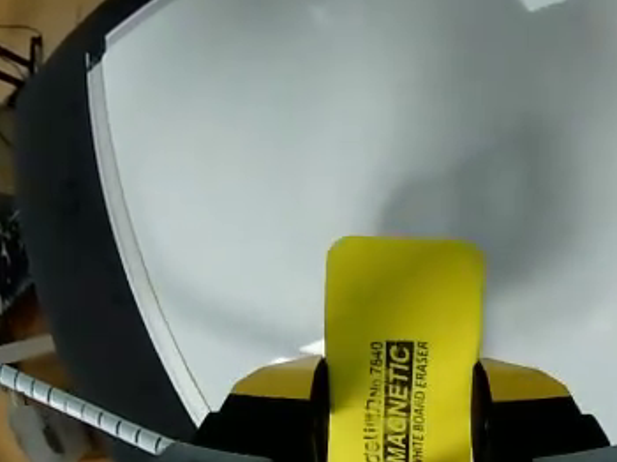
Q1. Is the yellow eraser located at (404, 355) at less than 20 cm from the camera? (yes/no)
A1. Yes.

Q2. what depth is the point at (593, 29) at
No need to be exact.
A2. ~14 cm.

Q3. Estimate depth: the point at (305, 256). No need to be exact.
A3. ~18 cm.

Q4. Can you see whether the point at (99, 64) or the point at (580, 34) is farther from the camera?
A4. The point at (99, 64).

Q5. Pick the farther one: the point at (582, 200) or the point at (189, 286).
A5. The point at (189, 286).

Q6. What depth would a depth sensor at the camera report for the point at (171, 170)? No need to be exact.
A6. ~21 cm.

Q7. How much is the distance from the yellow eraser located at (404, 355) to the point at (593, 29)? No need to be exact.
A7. ~20 cm.

